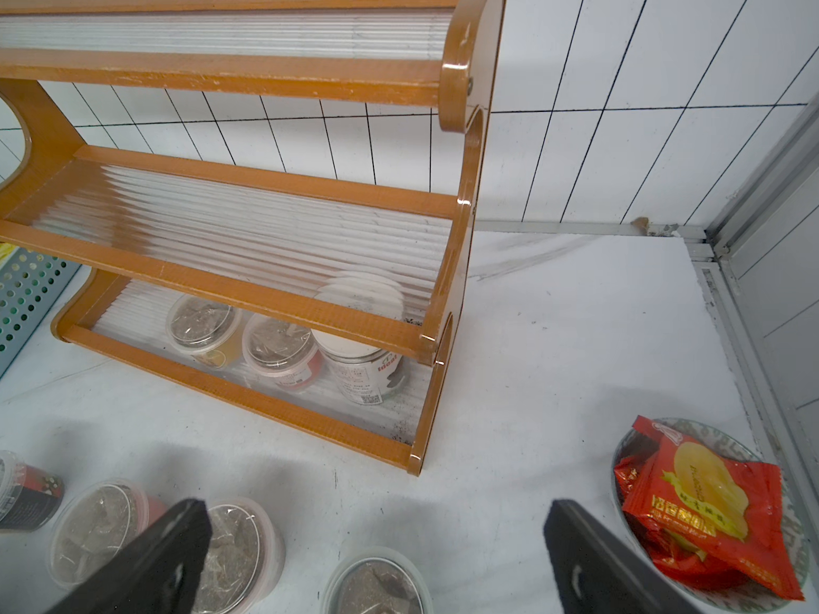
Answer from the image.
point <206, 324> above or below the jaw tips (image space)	Above.
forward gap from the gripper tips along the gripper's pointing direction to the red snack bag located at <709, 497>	4.3 inches.
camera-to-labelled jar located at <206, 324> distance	14.6 inches.
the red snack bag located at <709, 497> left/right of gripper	Right.
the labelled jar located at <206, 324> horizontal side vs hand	Left.
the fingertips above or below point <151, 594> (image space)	Above.
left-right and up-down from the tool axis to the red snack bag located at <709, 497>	Right by 9.1 inches, then down by 5.1 inches.
